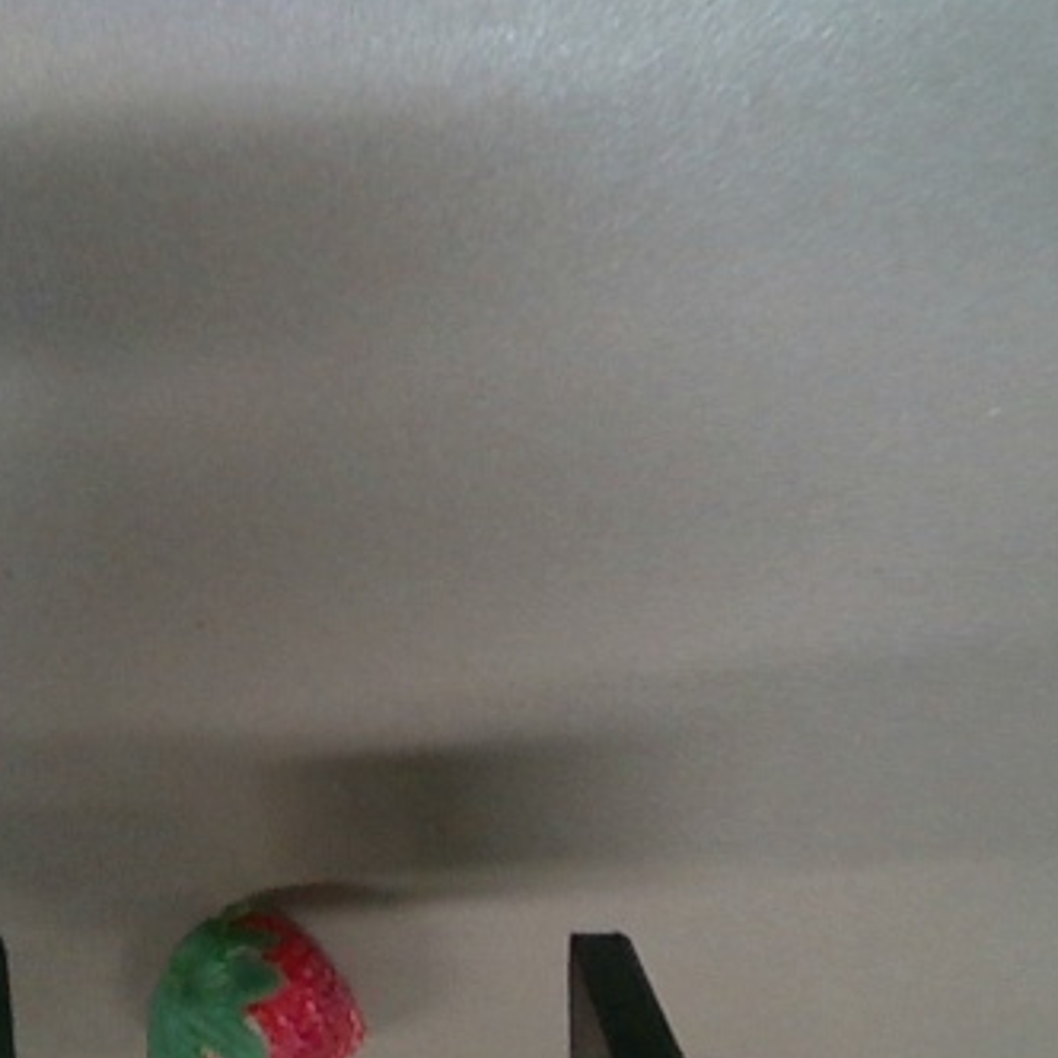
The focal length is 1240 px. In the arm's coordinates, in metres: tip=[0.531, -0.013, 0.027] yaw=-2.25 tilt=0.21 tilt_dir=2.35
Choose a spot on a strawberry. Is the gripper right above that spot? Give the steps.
Strawberry: pixel (253, 1014)
Going straight down, the gripper lands at: (306, 844)
Error right in the picture ≈ -0.007 m
Error up in the picture ≈ -0.018 m
Picture right, in the arm's axes = (cos(yaw), sin(yaw)) = (cos(-2.25), sin(-2.25)) = (-0.628, -0.778)
Picture up, in the arm's axes = (-sin(yaw), cos(yaw)) = (0.778, -0.628)
Move = error right × picture right + error up × picture up = -0.007 × (-0.628, -0.778) + (-0.018) × (0.778, -0.628) = (-0.010, 0.017) m
New position = tip + move = (0.531, -0.013) + (-0.010, 0.017) = (0.521, 0.004) m
Distance to move = √((-0.010)² + 0.017²) = 0.01972 m
Lined up (within 0.02 m)? 0.01972 < 0.02, so yes
